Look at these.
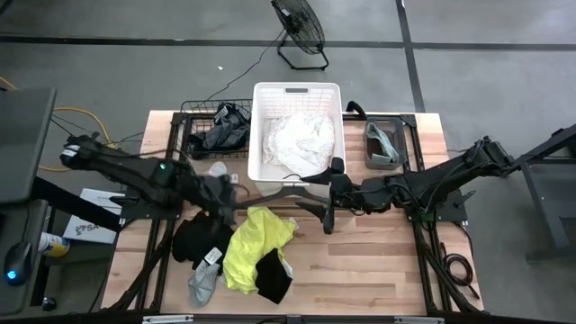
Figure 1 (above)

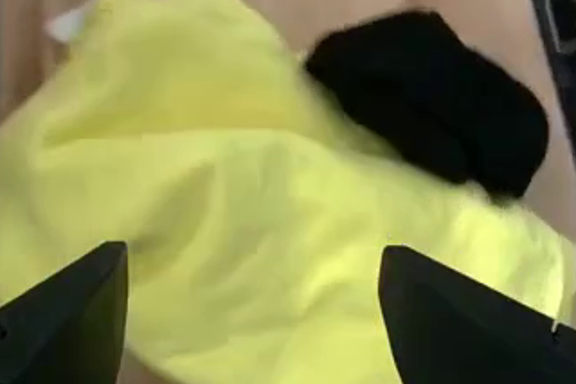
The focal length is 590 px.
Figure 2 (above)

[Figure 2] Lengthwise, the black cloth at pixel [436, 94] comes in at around 11.7 centimeters.
